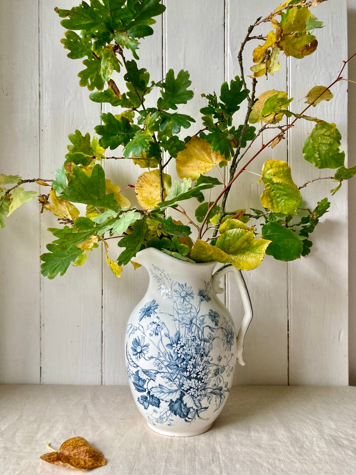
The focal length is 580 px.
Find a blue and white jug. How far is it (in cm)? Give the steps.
Position in the image: (183, 344)
Edge pixels: (179, 436), (186, 262)
Size in pixels = sqrt((186 - 179)^2 + (436 - 262)^2) = 174 px
Actual size ≈ 25.6 cm
Depth = focal length * actual size / size in pixels = 580 * 25.6 / 174 = 85.3 cm
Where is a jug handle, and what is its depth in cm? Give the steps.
Position in the image: (244, 301)
Edge pixels: (228, 264), (244, 364)
Size in pixels = sqrt((244 - 228)^2 + (364 - 264)^2) = 101 px
Actual size ≈ 15.8 cm
Depth = focal length * actual size / size in pixels = 580 * 15.8 / 101 = 90.7 cm
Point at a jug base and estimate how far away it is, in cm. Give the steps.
Position in the image: (180, 433)
Edge pixels: (149, 428), (210, 428)
Size in pixels = 210 - 149 = 61 px
Actual size ≈ 9.2 cm
Depth = focal length * actual size / size in pixels = 580 * 9.2 / 61 = 87.5 cm
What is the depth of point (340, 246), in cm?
105.5
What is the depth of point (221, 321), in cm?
86.7
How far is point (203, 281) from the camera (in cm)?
87.3
